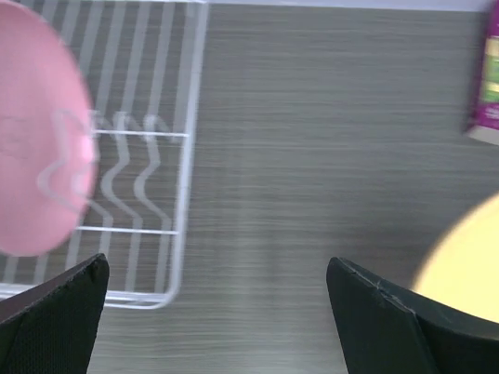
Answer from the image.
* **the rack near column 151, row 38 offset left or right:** left by 9.2 cm
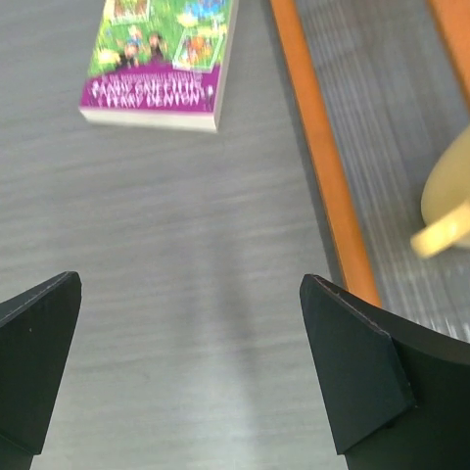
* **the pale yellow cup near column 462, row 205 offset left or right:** right by 14.5 cm
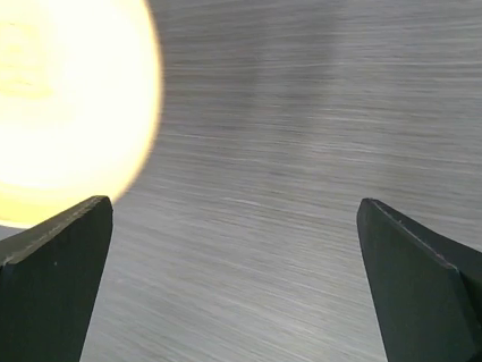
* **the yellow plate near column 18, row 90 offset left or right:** left by 13.0 cm
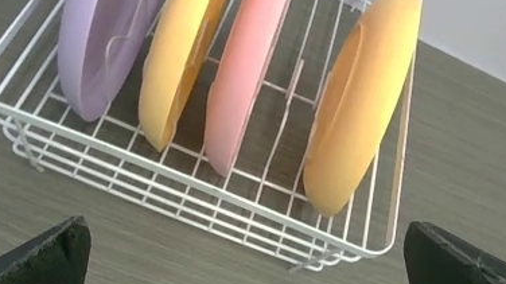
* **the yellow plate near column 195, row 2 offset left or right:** left by 3.7 cm
